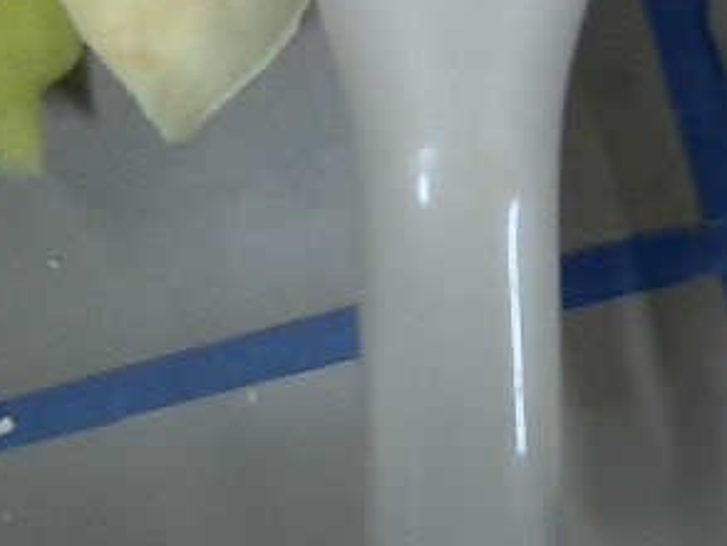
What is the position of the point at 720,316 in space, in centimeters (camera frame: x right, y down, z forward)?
(5.8, 0.7, 18.8)

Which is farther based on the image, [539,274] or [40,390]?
[40,390]

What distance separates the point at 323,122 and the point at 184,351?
2.03 inches

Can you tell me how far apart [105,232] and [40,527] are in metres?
0.068

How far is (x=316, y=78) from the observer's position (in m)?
0.184

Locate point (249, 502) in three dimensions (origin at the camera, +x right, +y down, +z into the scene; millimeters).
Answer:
(-22, 44, 220)

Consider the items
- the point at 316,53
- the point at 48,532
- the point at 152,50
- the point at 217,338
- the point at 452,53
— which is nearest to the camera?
the point at 452,53

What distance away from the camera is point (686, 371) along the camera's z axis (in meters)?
0.193

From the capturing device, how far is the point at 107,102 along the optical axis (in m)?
0.193

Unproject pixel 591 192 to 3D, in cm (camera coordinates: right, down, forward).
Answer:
(3.6, -1.3, 18.3)

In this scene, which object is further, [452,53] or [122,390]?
[122,390]

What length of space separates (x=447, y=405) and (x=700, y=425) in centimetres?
8.2

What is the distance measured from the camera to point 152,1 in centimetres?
15.6

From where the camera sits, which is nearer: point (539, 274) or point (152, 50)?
point (539, 274)

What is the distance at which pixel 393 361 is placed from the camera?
134mm

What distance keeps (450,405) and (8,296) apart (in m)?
0.110

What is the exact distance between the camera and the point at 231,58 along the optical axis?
0.162 meters

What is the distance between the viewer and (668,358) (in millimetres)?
193

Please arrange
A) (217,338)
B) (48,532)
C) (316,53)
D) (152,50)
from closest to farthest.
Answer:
(152,50), (316,53), (217,338), (48,532)

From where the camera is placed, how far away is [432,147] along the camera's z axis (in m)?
0.129

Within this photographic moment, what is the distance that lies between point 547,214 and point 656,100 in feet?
0.172

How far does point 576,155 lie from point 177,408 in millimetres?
88

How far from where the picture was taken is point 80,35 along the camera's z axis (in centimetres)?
17.4
